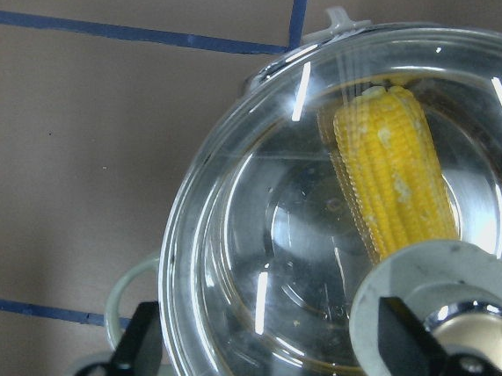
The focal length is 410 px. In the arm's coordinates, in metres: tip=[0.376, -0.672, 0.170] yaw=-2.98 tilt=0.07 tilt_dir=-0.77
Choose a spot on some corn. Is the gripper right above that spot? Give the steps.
Corn: at (386, 162)
Spot straight below the gripper: (264, 236)
Error right in the image ≈ 0.068 m
Error up in the image ≈ 0.054 m
Image right, in the arm's axes = (cos(yaw), sin(yaw)) = (cos(-2.98), sin(-2.98)) = (-0.987, -0.161)
Image up, in the arm's axes = (-sin(yaw), cos(yaw)) = (0.161, -0.987)
Move = error right · image right + error up · image up = 0.068 · (-0.987, -0.161) + 0.054 · (0.161, -0.987) = (-0.058, -0.064) m
Goal = tip + move = (0.376, -0.672) + (-0.058, -0.064) = (0.318, -0.736) m
Distance to move = √((-0.058)² + (-0.064)²) = 0.086 m
Lined up (within 0.02 m)? 0.086 ≥ 0.02, so no
